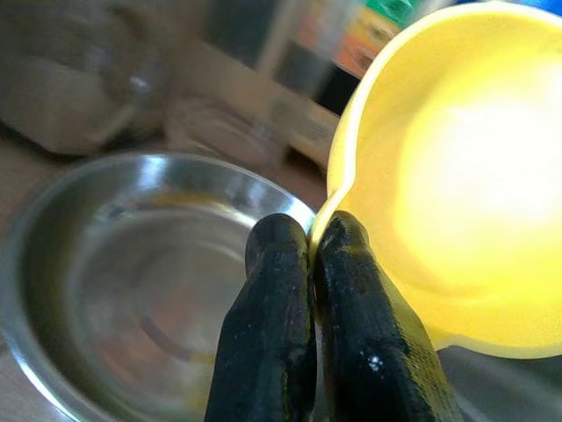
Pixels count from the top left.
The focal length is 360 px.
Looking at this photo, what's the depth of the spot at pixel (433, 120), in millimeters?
151 mm
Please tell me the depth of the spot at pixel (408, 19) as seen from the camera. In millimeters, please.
227 mm
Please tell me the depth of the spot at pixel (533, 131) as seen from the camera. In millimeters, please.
146 mm
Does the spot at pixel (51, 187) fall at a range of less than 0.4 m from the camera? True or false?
true
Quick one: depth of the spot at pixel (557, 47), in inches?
4.8 in
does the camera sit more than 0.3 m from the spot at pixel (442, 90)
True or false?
false
